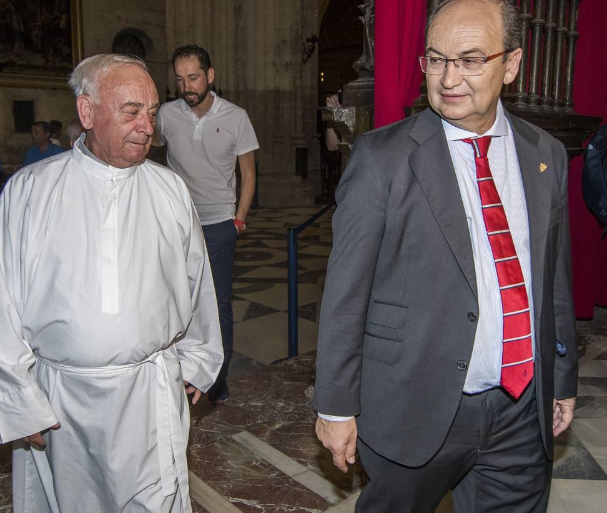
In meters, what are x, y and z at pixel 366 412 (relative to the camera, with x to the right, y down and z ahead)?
(0.16, 0.39, 1.58)

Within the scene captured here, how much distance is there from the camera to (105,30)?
12583 millimetres

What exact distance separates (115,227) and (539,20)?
9.54ft

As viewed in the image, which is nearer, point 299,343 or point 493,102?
point 493,102

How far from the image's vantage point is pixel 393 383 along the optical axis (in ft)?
4.98

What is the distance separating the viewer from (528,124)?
176 cm

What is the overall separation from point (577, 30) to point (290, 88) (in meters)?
9.35

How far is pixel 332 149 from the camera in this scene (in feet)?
12.7

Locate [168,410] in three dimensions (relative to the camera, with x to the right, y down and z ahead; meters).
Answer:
(-0.41, 0.47, 1.93)

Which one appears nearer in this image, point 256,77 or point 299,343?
point 299,343

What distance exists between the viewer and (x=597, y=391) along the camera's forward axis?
3796mm

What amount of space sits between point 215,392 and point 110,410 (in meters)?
1.74

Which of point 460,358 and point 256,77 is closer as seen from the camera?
point 460,358

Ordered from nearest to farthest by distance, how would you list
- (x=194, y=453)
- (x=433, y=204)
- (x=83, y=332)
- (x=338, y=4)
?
1. (x=433, y=204)
2. (x=83, y=332)
3. (x=194, y=453)
4. (x=338, y=4)

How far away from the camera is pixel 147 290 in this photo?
1851 mm

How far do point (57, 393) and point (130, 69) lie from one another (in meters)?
0.97

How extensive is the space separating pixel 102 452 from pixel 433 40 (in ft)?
4.75

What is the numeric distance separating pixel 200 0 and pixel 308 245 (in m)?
7.04

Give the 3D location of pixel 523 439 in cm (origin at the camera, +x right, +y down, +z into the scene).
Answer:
(56, 46, 160)

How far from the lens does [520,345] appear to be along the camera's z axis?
60.3 inches

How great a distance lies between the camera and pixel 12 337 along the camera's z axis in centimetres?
176

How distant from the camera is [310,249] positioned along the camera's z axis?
27.6 ft

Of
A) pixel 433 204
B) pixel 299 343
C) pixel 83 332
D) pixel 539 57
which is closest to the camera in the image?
pixel 433 204
